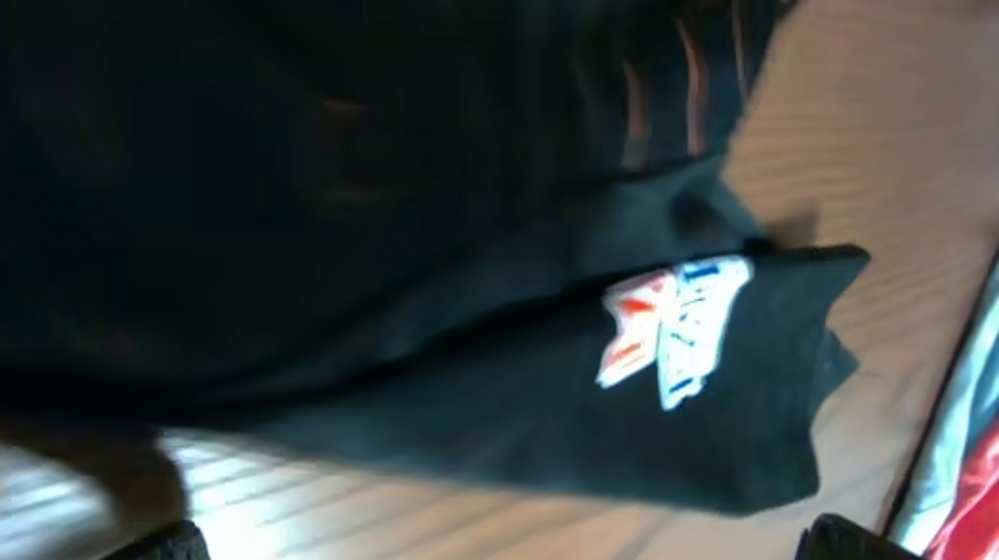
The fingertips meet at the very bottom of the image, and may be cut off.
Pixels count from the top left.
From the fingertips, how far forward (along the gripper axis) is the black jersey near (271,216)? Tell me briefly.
Around 2.3 centimeters forward.
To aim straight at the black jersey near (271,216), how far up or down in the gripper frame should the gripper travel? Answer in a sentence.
Shift 4.6 centimeters up to line up.
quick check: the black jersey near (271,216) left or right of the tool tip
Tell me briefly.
Left, judging by the image.
